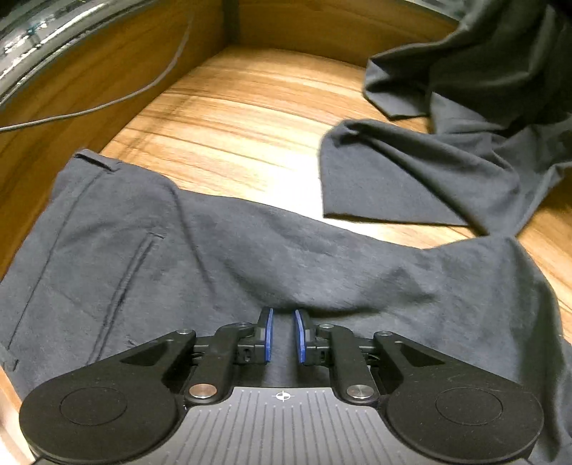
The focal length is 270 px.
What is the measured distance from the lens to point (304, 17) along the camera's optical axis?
0.245 meters

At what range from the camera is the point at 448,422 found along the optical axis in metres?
0.041

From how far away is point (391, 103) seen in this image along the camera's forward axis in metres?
0.246

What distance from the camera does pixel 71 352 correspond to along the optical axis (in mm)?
119

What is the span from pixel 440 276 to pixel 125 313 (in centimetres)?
20.9

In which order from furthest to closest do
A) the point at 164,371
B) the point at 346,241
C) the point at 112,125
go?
the point at 112,125 > the point at 346,241 > the point at 164,371

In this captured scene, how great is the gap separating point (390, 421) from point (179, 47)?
0.390m

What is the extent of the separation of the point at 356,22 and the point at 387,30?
0.127 ft

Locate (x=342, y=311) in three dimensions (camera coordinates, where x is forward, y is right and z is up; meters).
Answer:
(0.148, 0.031, -0.039)

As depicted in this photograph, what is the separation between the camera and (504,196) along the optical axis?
0.591 ft

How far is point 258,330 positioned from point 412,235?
13.6cm

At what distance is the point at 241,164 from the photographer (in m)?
0.209

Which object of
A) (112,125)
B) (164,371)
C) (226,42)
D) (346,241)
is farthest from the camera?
(226,42)

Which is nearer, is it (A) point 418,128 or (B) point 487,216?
(B) point 487,216

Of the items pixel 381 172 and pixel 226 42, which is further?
pixel 226 42

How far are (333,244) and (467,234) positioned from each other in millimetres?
122

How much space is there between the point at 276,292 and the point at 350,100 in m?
0.224

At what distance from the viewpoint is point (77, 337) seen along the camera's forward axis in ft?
0.419

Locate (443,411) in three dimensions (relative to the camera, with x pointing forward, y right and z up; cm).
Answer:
(4.5, 3.6, -3.9)

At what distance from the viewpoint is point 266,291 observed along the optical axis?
0.497ft

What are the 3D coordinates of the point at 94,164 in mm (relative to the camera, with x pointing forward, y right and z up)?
(195, -184, 75)

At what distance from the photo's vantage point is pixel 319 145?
213 mm
